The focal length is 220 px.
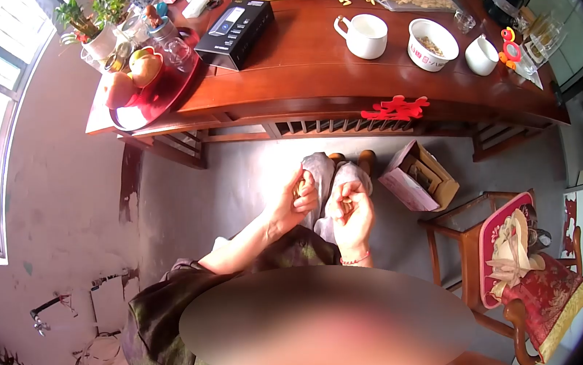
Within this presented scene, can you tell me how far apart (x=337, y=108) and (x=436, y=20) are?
0.414 metres

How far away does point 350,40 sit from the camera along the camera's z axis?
1.224 feet

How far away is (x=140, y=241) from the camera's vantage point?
1133mm

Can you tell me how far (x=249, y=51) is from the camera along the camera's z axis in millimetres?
425

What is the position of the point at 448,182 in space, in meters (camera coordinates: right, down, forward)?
(0.669, 0.013, 0.783)

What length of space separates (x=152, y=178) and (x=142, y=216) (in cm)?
25.1

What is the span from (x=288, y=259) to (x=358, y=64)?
399 millimetres

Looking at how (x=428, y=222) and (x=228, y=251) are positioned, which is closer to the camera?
(x=228, y=251)

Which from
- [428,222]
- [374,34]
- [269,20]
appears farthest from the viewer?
[428,222]

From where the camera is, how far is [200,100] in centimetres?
42.6

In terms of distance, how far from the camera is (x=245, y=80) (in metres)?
0.425

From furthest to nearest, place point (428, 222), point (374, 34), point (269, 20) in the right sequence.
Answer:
point (428, 222) > point (269, 20) > point (374, 34)

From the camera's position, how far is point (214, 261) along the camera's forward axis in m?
0.393

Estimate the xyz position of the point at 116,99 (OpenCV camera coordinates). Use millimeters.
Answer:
(-372, -170, 342)

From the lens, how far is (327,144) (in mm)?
1099

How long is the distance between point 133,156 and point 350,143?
1283 millimetres

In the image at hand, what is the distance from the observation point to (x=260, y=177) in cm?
112.2

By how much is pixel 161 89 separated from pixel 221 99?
0.696ft

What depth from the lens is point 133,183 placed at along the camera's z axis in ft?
3.784

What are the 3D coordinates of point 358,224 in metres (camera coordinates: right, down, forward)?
(0.114, 0.071, 0.363)

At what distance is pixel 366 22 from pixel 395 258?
3.406 ft
